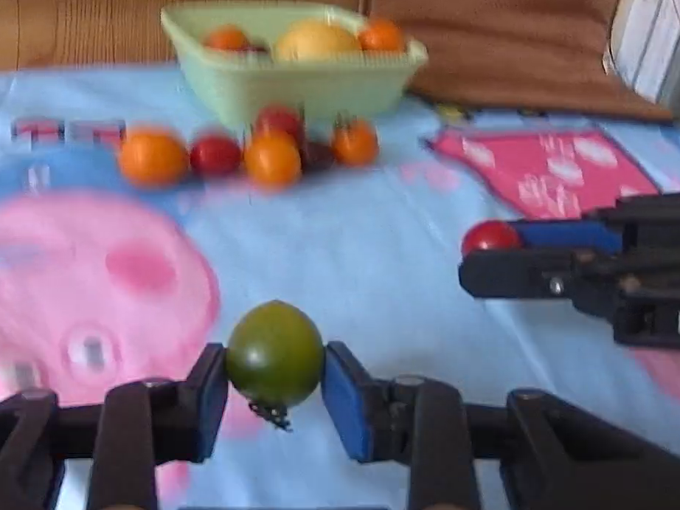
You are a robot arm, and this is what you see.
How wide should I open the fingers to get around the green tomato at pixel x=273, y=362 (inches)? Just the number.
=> 1.1
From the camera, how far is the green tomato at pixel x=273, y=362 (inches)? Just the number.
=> 5.4
